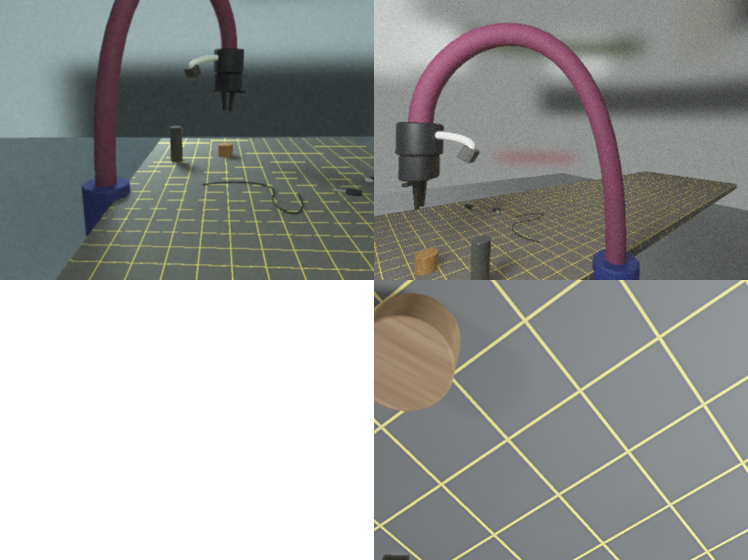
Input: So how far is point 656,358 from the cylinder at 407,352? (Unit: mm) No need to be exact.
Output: 107
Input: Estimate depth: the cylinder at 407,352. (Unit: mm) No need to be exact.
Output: 184
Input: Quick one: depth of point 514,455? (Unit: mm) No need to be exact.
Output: 246
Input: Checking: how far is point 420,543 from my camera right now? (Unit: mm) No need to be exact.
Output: 267
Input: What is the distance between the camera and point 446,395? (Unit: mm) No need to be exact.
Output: 228
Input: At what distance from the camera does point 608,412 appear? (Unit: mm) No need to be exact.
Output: 240
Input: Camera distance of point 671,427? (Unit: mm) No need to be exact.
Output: 247
